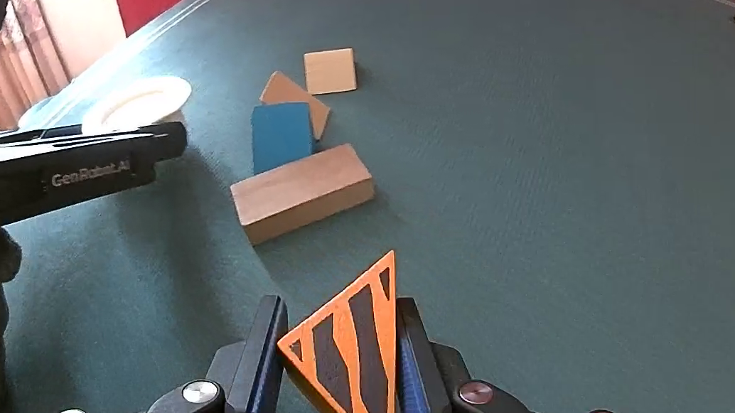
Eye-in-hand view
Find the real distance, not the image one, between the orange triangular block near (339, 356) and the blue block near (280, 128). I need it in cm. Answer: 13.8
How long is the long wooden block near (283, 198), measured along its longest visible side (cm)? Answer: 5.9
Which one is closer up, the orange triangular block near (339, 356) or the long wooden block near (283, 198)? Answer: orange triangular block
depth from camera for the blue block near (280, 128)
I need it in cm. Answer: 21.2
